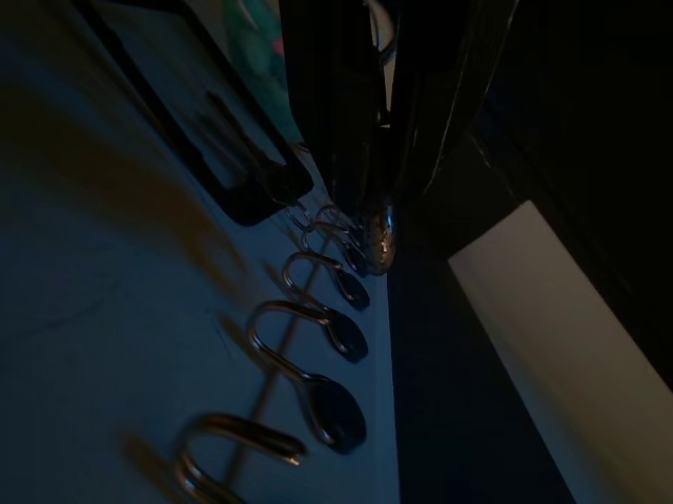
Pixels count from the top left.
the spot at (229, 339) camera range = 9.6 centimeters
distance from the spot at (17, 237) to the spot at (45, 167) = 2.0 centimeters
more remote of the spot at (104, 280) and the spot at (18, 363) = the spot at (104, 280)
camera range to the spot at (210, 437) = 7.4 centimeters
depth at the spot at (17, 237) = 6.7 centimeters
the spot at (194, 324) z-depth = 9.0 centimeters
distance from camera to the spot at (45, 167) = 8.0 centimeters
the spot at (229, 339) distance from the spot at (194, 324) = 1.0 centimeters
